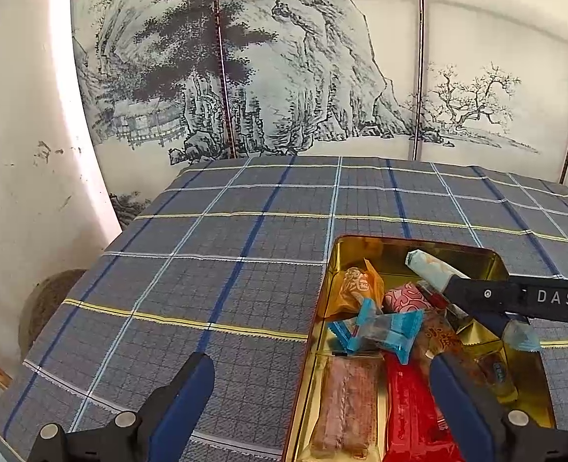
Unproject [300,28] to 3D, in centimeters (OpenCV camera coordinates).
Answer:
(2.3, -50.2, 62.7)

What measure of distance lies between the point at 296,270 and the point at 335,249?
0.227ft

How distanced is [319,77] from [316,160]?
235 mm

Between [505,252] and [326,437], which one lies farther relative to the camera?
[505,252]

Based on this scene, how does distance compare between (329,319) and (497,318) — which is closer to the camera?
(497,318)

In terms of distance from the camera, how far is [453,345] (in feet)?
0.63

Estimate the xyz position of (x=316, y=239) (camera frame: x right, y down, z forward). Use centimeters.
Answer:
(4.2, 1.1, 39.3)

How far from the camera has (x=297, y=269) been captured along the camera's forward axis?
346 mm

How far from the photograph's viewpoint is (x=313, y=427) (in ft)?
0.59

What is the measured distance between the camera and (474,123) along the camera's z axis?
26.03 inches

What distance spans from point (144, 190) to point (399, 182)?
784 millimetres

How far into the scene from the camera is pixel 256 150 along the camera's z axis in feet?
2.69

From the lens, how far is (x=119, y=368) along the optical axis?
245mm

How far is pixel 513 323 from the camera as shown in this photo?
13.9cm

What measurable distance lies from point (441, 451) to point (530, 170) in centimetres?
86.7

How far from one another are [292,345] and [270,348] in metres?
0.02

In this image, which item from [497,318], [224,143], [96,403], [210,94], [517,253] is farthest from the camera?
[224,143]

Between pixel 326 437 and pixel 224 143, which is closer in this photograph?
pixel 326 437

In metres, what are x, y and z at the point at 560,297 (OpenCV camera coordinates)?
(0.127, 0.026, 0.094)

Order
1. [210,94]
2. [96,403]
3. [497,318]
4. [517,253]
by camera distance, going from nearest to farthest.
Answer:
[497,318] < [96,403] < [517,253] < [210,94]

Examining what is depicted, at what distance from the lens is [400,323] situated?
0.665ft

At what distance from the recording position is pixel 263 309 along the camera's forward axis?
11.70 inches
